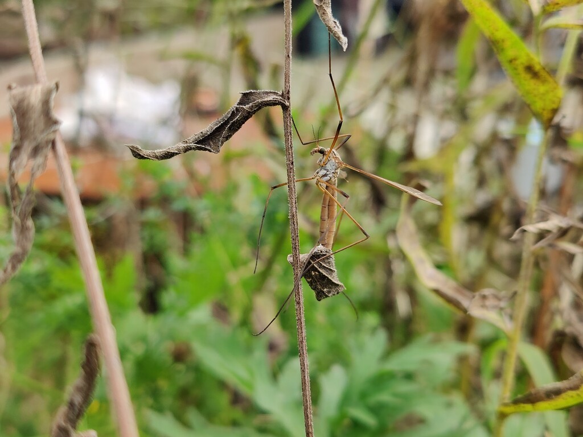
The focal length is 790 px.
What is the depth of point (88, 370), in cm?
15.0
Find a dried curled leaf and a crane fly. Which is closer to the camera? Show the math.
Dried curled leaf: pixel (217, 127), depth ≈ 15.0 cm
Crane fly: pixel (331, 194), depth ≈ 21.4 cm
Compare the depths: 15.0 < 21.4
Answer: dried curled leaf
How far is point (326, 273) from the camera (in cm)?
16.0
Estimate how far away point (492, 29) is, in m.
0.197
